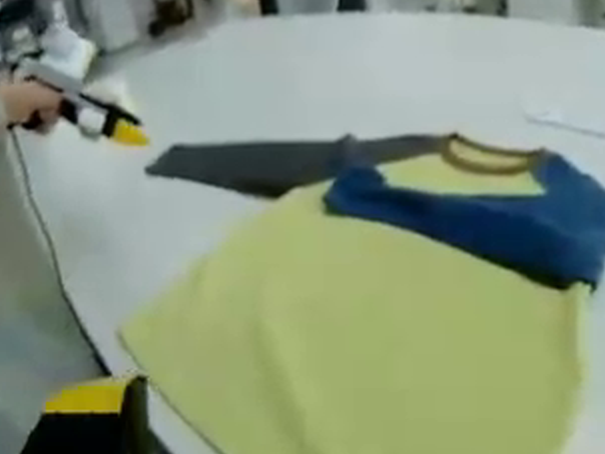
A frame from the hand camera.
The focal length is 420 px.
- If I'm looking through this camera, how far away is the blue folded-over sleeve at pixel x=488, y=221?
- Depth: 35.6 cm.
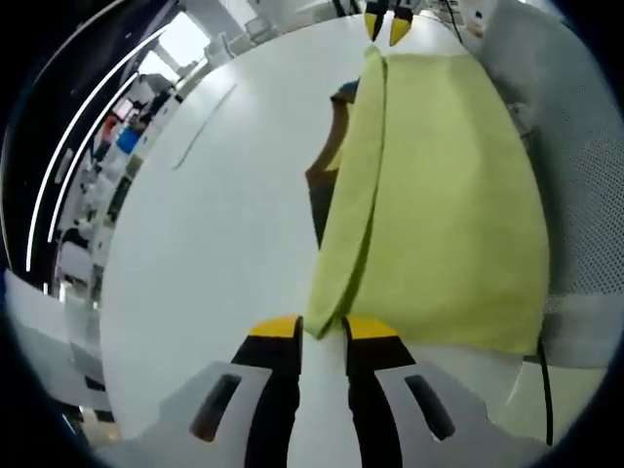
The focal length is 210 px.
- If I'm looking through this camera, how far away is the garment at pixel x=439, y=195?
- Depth: 13.0 cm.
